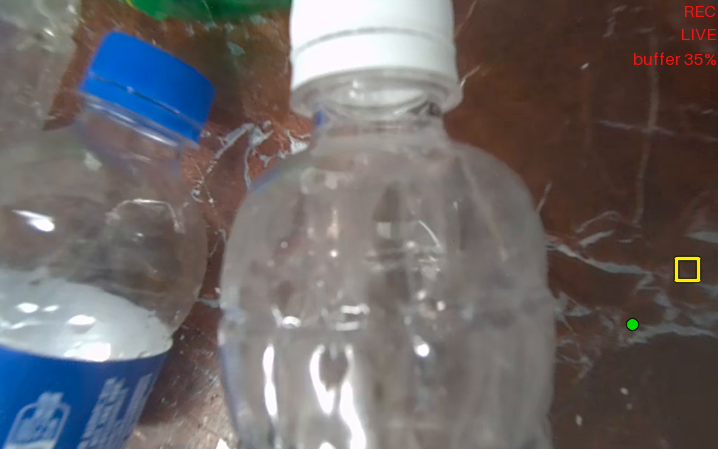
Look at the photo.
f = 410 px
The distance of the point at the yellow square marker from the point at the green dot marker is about 2.7 cm.
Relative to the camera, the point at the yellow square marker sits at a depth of 13.7 cm.
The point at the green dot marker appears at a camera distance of 13.8 cm.
